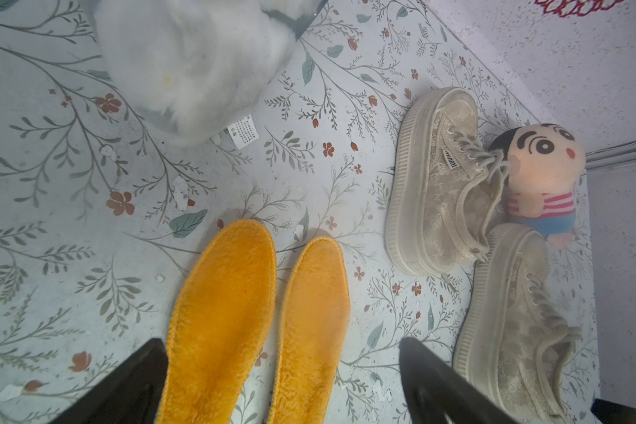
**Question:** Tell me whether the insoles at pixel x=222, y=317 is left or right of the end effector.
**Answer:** left

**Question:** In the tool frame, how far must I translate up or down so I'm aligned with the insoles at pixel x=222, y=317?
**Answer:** down: 6.4 cm

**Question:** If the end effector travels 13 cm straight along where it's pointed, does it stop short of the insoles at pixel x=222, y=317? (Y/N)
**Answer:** N

